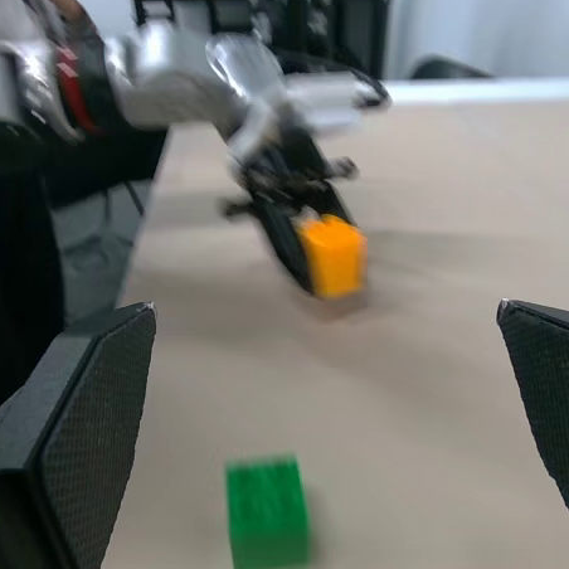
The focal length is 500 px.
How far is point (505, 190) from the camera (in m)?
0.480
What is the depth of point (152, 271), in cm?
37.9
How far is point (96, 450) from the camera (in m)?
0.070
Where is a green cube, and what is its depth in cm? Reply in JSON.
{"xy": [268, 521], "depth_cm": 18.3}
